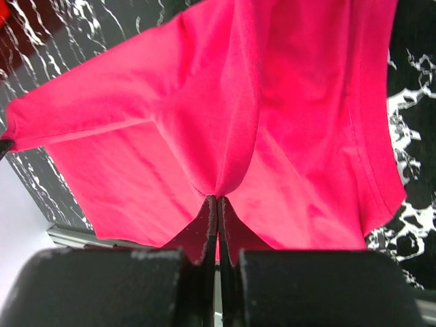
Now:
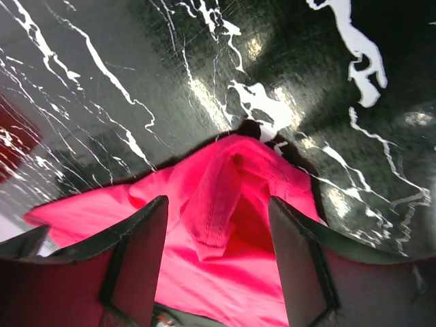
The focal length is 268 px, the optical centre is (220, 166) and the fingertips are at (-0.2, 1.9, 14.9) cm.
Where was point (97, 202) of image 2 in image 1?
[127, 57]
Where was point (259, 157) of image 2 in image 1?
out of view
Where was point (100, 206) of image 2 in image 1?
[126, 65]
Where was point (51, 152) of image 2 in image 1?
out of view
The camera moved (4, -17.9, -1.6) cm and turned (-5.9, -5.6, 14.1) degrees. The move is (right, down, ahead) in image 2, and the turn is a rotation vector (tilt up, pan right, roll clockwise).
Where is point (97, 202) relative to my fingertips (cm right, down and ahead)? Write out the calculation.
In image 1: (127, 57)
Lens distortion: small
Corrected for the turn = (127, 57) rotated by (5.9, 5.6, -14.1) degrees = (125, 52)
Disparity in y = 52 - 202 = -150 px
Pixels from centre = 52 - 166 = -114 px
Depth = (focal length · move down - pixels from centre · move ahead) / disparity = (268 · (-17.9) - (-114) · (-1.6)) / (-150) = (-4797.2 - 182.4) / (-150) = -4979.6 / (-150) = 33.2 cm
Right of the camera ≈ -15.4 cm
Down from the camera ≈ 4.5 cm
From the fingertips = (right, down, depth) - fingertips = (-15.4, 4.5, 33.2) - (-0.2, 1.9, 14.9) = (-15.2, 2.6, 18.3) cm
Between the fingers? no
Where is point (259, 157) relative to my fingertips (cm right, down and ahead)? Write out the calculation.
In image 1: out of view, so can't triangulate
Depth by eye ≈ 16.0 cm
Right of the camera = (x - centre x) · depth / focal length = (259 - 220) · 16.0 / 268 = 2.3 cm
Down from the camera = (y - centre y) · depth / focal length = (157 - 166) · 16.0 / 268 = -0.5 cm
From the fingertips = (right, down, depth) - fingertips = (2.3, -0.5, 16.0) - (-0.2, 1.9, 14.9) = (2.5, -2.4, 1.1) cm
Between the fingers? no
